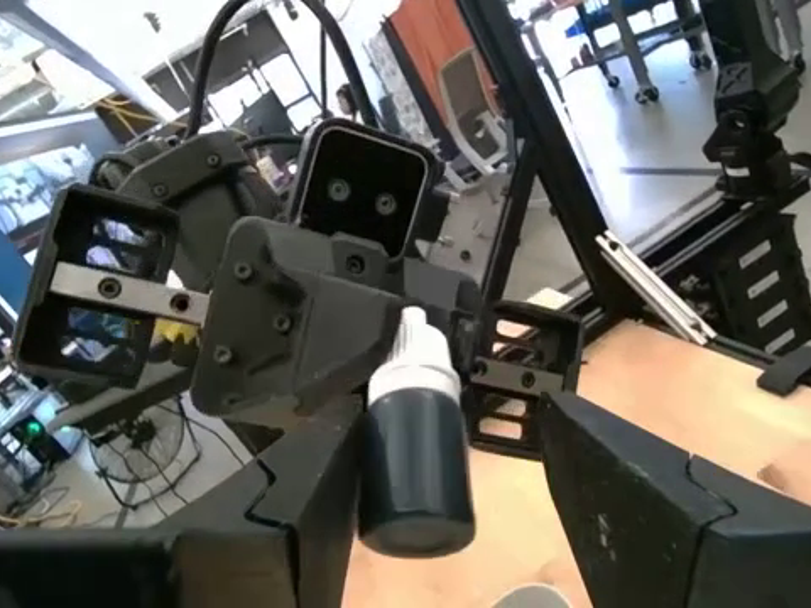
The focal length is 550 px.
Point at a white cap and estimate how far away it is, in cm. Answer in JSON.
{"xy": [416, 369], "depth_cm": 9.7}
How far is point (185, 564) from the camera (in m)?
0.037
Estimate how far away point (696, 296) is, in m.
0.647
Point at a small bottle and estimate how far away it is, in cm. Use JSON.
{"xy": [416, 509], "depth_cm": 8.2}
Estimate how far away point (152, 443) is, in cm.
302.3
